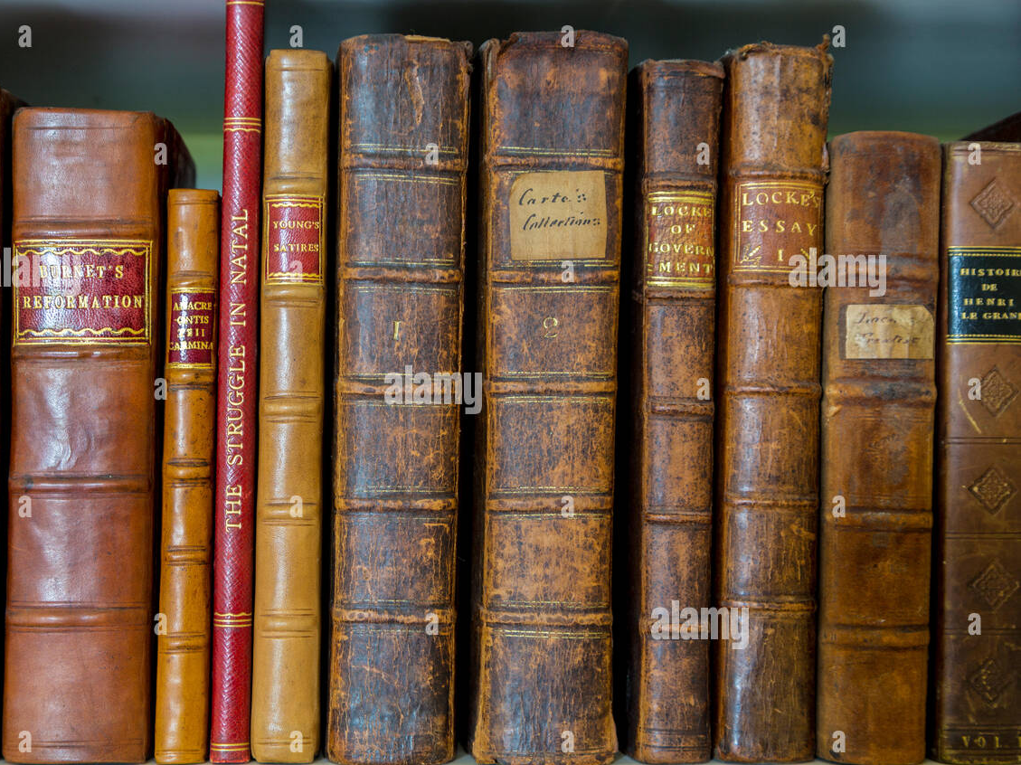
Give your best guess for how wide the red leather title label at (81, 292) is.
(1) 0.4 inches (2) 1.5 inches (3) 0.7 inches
(2)
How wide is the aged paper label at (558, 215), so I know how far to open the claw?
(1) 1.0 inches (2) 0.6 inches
(1)
